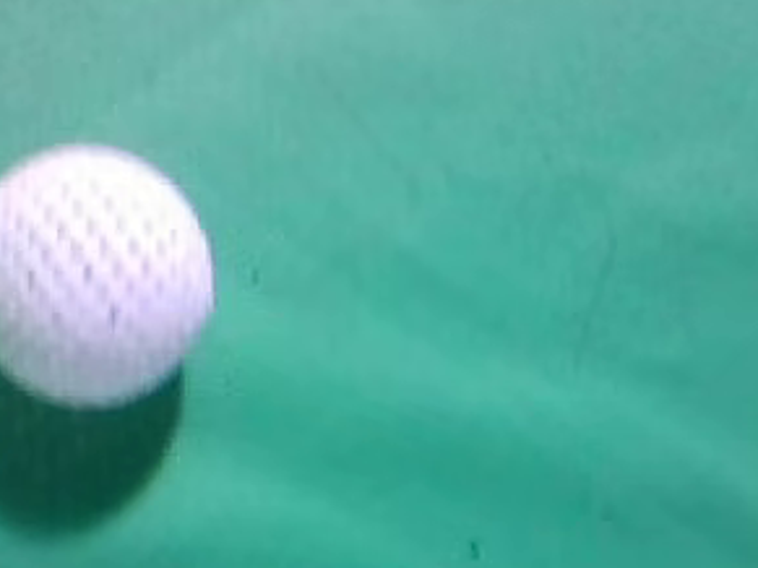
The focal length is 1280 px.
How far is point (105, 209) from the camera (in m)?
0.193
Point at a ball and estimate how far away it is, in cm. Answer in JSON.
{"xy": [89, 267], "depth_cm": 19.0}
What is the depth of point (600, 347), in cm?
23.8
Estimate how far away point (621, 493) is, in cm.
23.7
